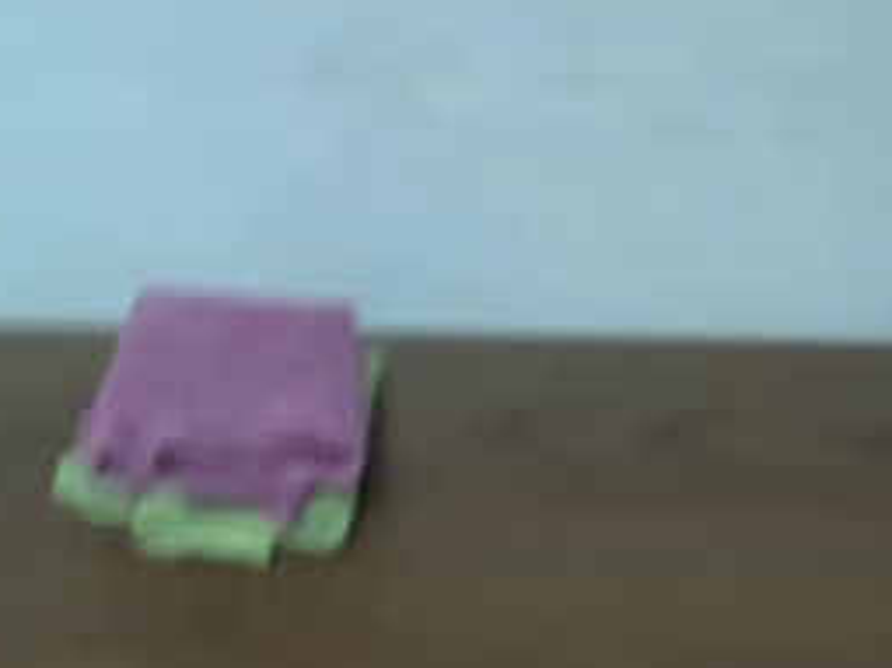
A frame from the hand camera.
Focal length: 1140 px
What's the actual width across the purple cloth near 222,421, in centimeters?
about 11.6cm
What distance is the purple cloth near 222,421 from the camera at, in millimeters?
about 493mm
